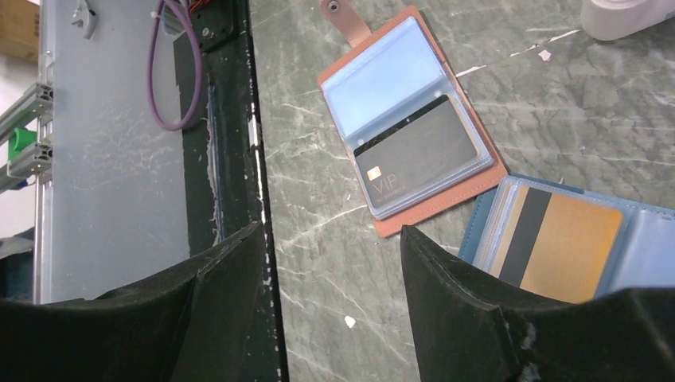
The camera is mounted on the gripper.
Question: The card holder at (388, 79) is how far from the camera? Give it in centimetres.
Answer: The depth is 27.5 cm.

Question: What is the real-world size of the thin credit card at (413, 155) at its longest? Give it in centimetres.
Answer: Estimated 8.6 cm.

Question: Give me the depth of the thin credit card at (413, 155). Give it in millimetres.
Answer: 256 mm.

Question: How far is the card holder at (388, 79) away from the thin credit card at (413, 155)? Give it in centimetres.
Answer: Somewhere around 6.8 cm.

